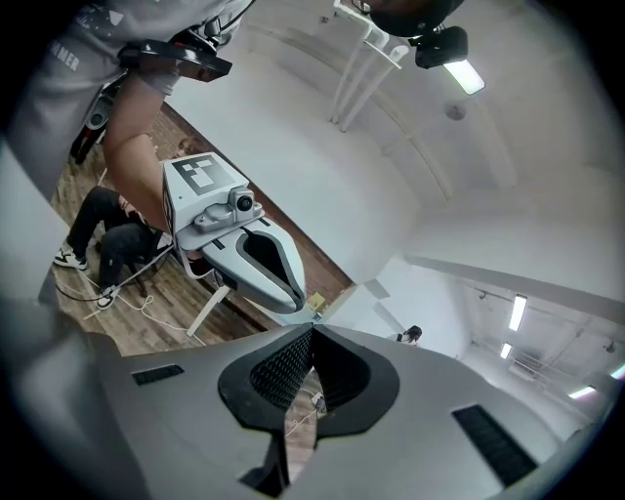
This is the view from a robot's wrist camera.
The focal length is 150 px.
What's the distance from my viewpoint to pixel x=402, y=162? 171cm
How far from the camera would you say pixel x=346, y=238 is? 182cm
How far is pixel x=346, y=237 from where the picture was taken? 182cm
Give the depth of pixel x=383, y=260 relative to the camera. 185cm
Quick check: how far is pixel x=304, y=181 from pixel x=346, y=238? 87cm
How far off is pixel x=386, y=290 from whoever took this picture? 178cm
how far away is pixel x=390, y=235 from the camera in this shot 194cm
